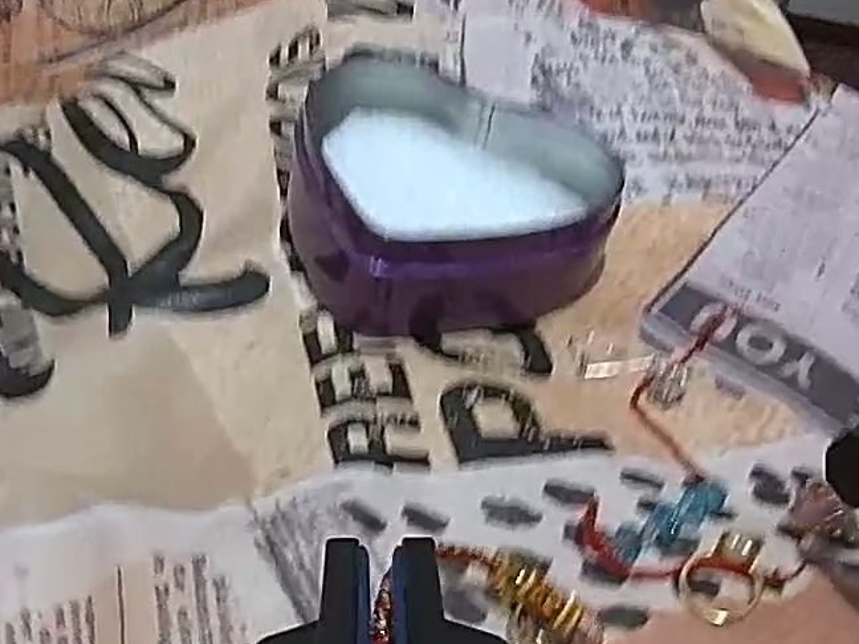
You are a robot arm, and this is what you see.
What does the heart-shaped jewelry box measure across?
=> Edge to edge, the heart-shaped jewelry box spans 3.7 inches.
Depth reading at the heart-shaped jewelry box?
=> The heart-shaped jewelry box appears at a camera distance of 9.0 inches.
